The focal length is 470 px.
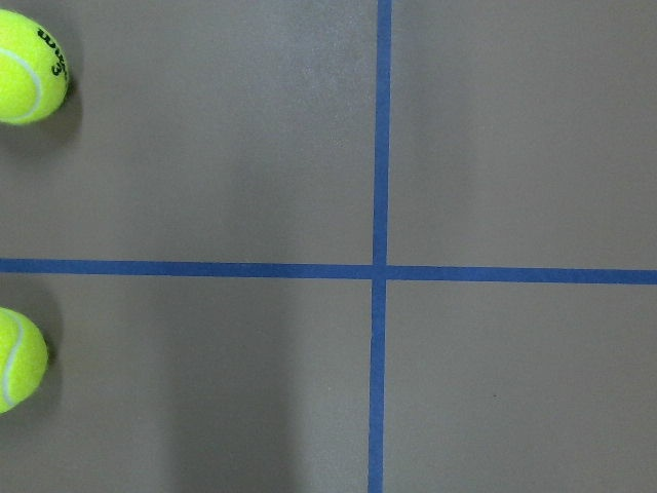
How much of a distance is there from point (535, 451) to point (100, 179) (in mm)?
364

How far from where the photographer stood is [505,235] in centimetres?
33.6

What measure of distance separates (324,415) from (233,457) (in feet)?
0.234

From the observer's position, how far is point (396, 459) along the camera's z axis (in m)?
0.333

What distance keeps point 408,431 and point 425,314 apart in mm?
83

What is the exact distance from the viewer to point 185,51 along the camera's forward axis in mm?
342

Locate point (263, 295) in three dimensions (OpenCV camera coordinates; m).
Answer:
(-0.047, 0.036, 0.337)

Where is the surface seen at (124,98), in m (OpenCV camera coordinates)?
(-0.147, -0.106, 0.341)

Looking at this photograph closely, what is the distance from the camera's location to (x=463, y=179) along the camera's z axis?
337 millimetres

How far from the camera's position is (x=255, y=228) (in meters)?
0.339

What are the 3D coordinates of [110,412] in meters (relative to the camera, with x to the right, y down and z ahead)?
(-0.155, 0.119, 0.336)

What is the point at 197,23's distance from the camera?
34.2 centimetres

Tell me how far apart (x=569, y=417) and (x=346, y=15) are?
1.072ft

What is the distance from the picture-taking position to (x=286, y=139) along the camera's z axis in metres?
0.340

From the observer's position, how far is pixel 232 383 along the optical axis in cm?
33.6

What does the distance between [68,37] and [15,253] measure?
16.0 cm

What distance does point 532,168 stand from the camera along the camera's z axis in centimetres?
33.7

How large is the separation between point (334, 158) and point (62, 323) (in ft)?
0.745
